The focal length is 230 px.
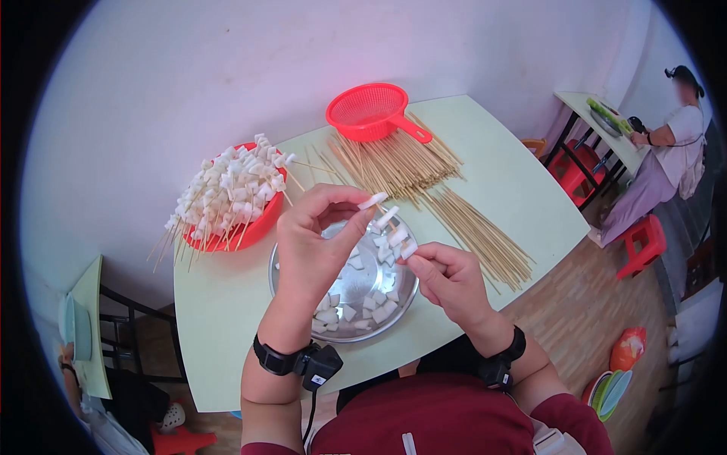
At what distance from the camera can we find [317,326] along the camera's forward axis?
12.69 inches

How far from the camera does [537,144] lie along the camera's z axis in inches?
36.36

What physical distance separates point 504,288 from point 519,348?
13.9cm

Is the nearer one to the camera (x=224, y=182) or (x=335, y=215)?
(x=335, y=215)

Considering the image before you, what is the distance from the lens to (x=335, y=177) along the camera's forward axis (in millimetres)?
490

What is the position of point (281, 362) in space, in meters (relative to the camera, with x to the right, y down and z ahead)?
(-0.101, 0.149, 0.201)

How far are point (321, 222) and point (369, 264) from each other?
0.18 meters

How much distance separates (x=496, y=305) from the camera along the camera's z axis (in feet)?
1.15

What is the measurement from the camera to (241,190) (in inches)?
13.77

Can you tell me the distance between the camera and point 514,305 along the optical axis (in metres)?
0.98

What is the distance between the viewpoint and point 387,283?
378 millimetres

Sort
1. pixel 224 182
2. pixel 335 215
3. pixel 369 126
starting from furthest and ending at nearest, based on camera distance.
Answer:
pixel 369 126, pixel 224 182, pixel 335 215

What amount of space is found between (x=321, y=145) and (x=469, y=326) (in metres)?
0.51

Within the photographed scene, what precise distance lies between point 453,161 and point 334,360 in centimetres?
47.4

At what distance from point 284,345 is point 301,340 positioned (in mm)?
20

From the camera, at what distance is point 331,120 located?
47.7cm

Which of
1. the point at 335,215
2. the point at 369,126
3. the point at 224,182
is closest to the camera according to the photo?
the point at 335,215

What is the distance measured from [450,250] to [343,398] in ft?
1.45

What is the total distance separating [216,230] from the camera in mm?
354

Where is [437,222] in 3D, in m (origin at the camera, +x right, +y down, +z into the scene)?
(0.118, -0.002, 0.438)

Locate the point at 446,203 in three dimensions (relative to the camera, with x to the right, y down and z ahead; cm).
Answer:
(14.3, -4.1, 45.7)

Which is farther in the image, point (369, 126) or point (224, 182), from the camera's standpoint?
point (369, 126)
